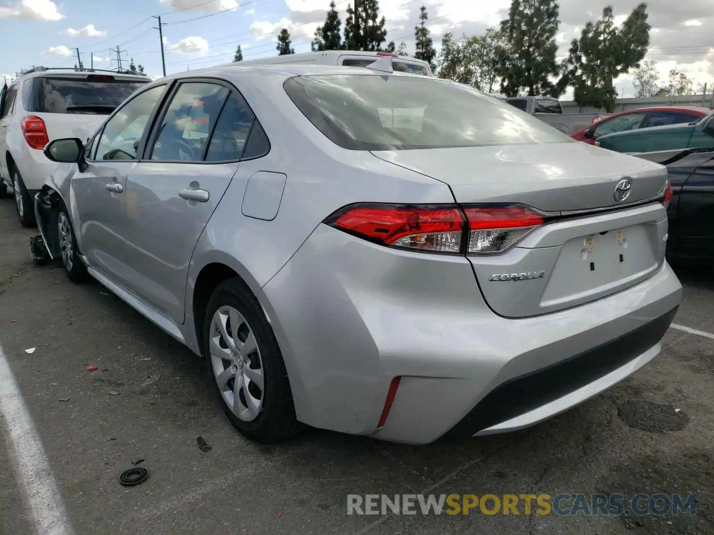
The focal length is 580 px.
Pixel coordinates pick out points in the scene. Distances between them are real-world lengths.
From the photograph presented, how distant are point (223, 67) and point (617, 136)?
17.8 ft

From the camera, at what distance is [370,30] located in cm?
3819

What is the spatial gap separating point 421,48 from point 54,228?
40.9 metres

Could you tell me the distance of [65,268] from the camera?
5230 mm

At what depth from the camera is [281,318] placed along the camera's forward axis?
2.09 meters

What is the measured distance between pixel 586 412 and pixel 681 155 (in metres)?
2.89

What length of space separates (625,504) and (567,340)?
0.71 metres

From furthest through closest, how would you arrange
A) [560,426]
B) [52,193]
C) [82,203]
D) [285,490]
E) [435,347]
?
[52,193] → [82,203] → [560,426] → [285,490] → [435,347]

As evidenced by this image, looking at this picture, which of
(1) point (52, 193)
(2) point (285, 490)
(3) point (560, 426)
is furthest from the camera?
(1) point (52, 193)

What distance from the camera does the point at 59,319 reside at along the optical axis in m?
4.18

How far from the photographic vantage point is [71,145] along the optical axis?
4.05 meters

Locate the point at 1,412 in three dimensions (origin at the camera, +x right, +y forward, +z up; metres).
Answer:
(-1.77, 2.90, -0.72)

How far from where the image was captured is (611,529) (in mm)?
2033

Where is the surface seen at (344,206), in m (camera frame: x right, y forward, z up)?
(-0.04, 1.95, 0.21)

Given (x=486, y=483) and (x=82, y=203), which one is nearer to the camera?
(x=486, y=483)

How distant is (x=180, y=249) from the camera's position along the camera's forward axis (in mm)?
2742

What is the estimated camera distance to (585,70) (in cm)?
4634

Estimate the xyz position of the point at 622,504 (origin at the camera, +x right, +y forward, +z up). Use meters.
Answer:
(0.98, 2.16, -0.88)

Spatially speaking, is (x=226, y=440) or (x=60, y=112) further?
(x=60, y=112)

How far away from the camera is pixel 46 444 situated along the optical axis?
2613 millimetres

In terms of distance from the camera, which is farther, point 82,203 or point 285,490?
point 82,203

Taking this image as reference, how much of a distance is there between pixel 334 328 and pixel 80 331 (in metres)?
2.73

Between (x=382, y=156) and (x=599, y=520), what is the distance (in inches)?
59.6
